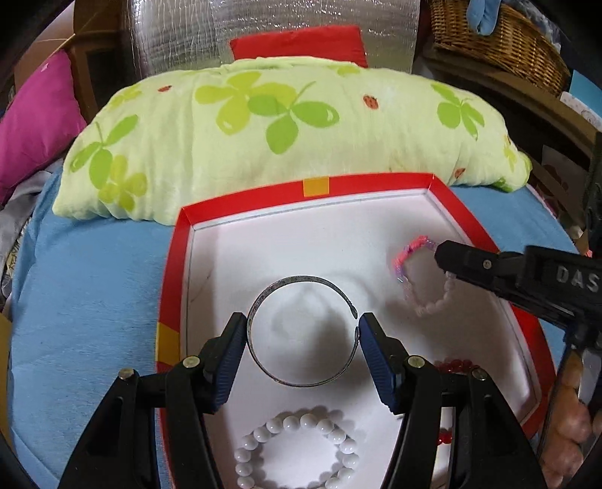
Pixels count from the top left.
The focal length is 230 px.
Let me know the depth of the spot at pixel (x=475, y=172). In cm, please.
22.8 cm or so.
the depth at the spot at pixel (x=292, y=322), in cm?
Approximately 14.8 cm.
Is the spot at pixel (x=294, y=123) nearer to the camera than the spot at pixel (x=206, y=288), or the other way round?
The nearer one is the spot at pixel (x=206, y=288).
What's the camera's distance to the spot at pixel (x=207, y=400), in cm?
6.4 cm, roughly.
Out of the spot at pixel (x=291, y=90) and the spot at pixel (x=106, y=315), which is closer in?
The spot at pixel (x=106, y=315) is the nearer one.
